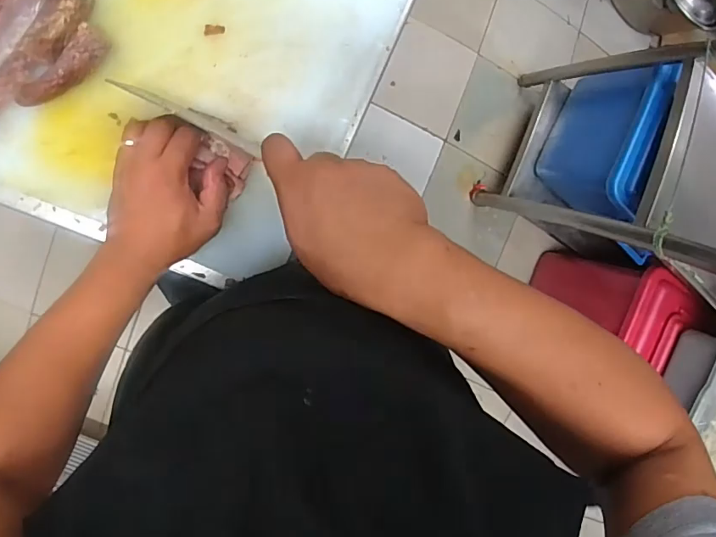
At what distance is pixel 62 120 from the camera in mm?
452

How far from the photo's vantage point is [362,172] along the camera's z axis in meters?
0.365

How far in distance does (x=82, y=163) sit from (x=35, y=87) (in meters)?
0.095

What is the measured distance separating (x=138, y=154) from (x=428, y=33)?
1.161 metres

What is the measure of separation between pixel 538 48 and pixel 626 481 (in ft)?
4.776

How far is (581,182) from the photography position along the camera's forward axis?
1210mm

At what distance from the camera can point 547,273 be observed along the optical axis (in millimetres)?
1638

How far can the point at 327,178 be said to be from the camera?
358 mm

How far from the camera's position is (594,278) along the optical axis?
156.3cm

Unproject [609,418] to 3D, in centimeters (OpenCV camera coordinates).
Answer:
(17.6, 9.0, 31.7)

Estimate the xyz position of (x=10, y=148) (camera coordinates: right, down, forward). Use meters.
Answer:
(-0.341, -0.140, 0.441)

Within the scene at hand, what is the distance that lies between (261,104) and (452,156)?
3.430 feet

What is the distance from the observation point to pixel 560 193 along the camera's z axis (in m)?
1.289

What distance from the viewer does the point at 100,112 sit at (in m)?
0.460

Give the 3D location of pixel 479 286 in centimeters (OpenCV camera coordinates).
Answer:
(7.8, 0.9, 33.0)

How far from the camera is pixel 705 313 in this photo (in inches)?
39.44
